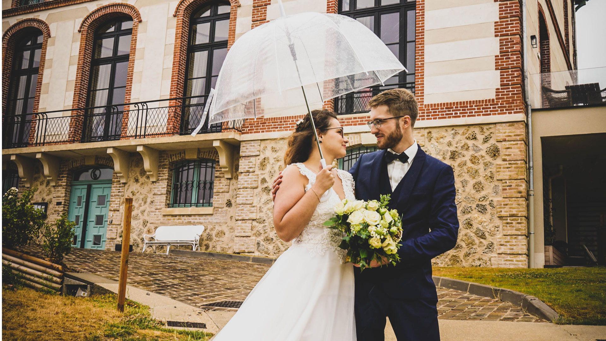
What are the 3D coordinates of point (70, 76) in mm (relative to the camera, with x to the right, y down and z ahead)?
(-8189, -3315, 16281)

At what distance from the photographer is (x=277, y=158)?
12789 millimetres

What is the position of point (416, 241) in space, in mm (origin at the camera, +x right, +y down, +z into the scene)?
(618, 385, 2512)

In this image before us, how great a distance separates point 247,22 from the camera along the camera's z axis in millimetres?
13922

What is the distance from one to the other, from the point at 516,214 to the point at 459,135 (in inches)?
87.5

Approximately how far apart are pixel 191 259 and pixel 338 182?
8.87m

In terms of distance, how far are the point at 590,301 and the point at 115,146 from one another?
42.0ft

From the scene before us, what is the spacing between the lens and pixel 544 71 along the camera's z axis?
50.7ft

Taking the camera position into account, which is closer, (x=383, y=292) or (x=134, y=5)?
(x=383, y=292)

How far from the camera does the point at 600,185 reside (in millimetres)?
16938

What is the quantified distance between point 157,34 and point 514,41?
10698 mm

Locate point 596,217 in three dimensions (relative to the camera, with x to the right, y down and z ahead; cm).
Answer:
(1226, 196, 1931)

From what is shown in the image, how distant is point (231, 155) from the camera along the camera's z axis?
13586 millimetres

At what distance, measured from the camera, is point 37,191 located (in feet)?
52.7

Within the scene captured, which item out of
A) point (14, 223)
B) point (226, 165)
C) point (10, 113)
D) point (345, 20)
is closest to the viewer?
point (345, 20)

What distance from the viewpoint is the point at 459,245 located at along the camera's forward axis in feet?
35.0

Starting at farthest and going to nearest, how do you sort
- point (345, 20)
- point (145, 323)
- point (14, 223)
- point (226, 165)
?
point (226, 165) > point (14, 223) > point (145, 323) > point (345, 20)

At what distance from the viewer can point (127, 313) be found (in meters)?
5.34

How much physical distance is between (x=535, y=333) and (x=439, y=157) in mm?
6821

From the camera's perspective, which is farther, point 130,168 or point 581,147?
point 130,168

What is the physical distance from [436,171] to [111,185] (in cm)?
1422

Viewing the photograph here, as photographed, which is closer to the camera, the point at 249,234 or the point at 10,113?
the point at 249,234

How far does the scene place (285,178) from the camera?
2.96 m
